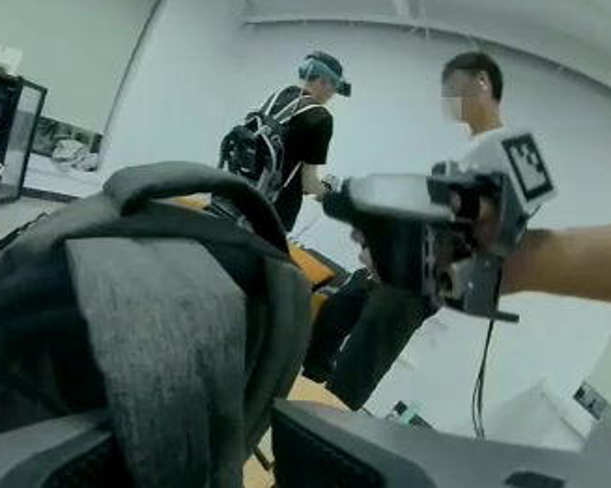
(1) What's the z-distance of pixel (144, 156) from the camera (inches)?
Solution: 101
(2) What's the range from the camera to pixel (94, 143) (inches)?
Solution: 87
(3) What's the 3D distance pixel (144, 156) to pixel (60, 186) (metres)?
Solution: 0.92
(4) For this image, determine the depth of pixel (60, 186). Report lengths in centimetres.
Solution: 196
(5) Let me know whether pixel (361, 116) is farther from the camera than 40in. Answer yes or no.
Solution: yes
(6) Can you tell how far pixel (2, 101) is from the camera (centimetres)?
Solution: 117
